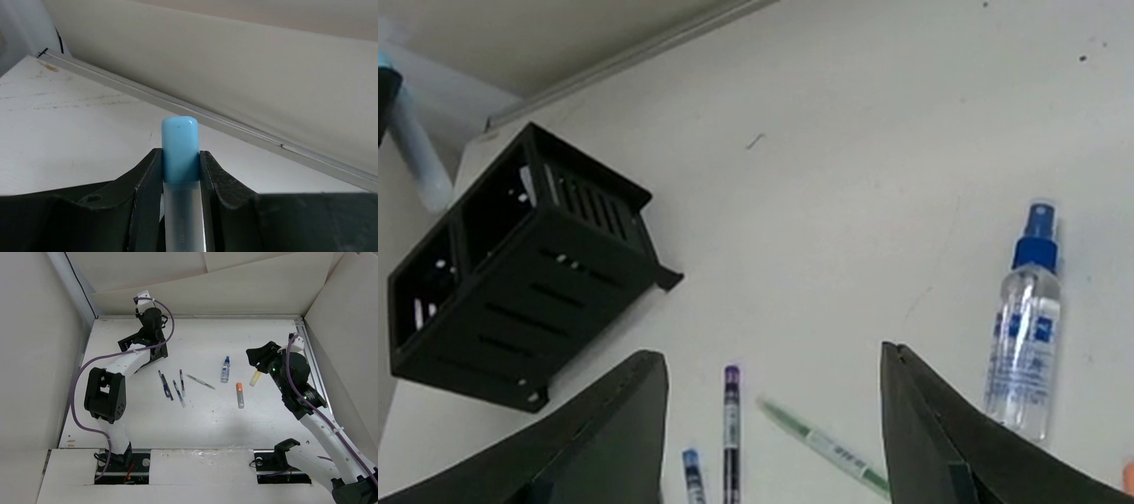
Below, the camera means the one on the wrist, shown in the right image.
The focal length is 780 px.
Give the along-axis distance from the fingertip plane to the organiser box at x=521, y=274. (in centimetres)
26.3cm or so.

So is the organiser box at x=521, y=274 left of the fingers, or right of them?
My answer: left.

